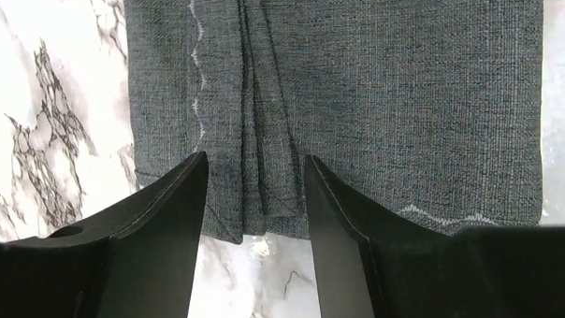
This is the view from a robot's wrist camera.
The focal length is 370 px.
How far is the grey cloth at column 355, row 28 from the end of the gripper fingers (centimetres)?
Around 7.0 centimetres, I'd say.
